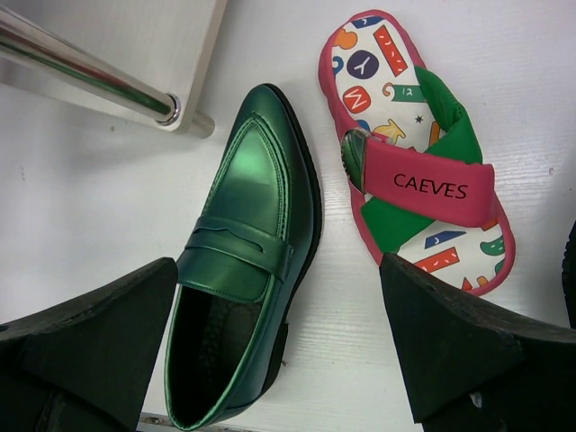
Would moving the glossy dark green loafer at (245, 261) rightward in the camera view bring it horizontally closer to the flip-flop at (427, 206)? yes
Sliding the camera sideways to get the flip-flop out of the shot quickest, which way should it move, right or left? left
